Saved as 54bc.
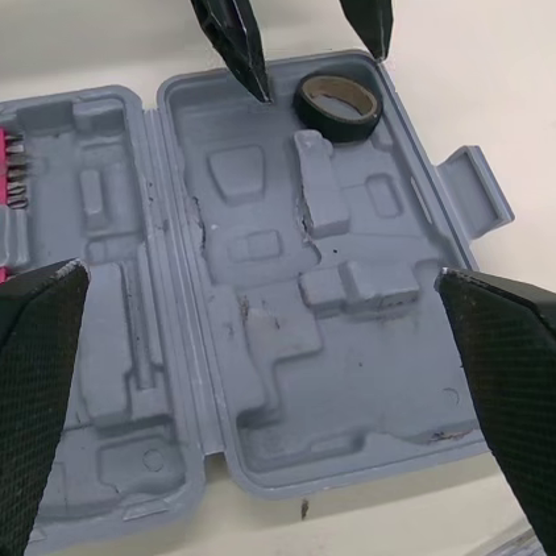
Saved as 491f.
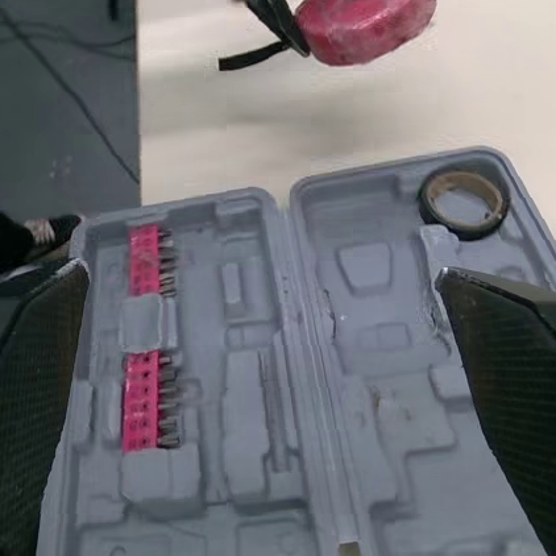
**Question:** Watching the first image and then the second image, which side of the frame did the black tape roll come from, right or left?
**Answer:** left

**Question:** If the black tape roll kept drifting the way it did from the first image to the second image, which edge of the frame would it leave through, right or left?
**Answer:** right

